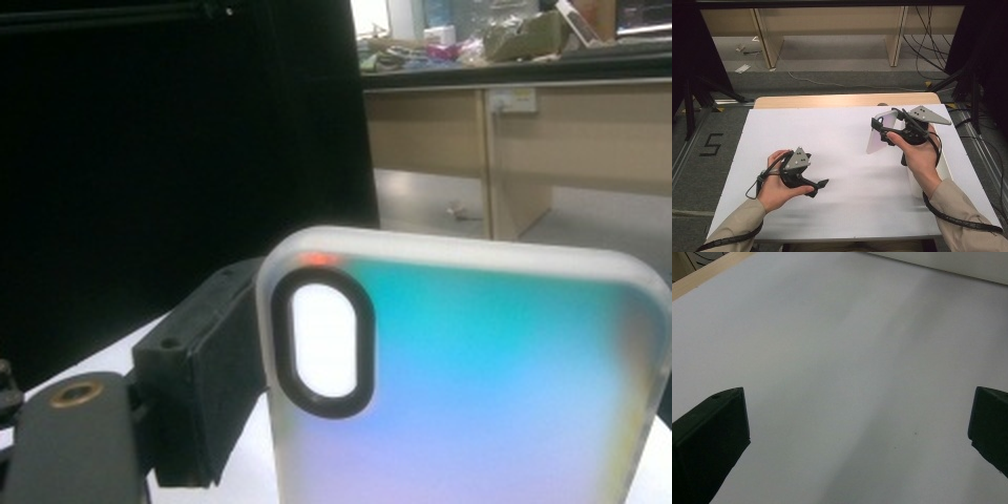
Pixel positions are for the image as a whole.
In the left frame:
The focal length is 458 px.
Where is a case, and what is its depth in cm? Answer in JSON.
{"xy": [484, 368], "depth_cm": 7.9}
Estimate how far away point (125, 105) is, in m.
1.074
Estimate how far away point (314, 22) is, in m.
1.328
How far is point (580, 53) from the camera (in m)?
1.509
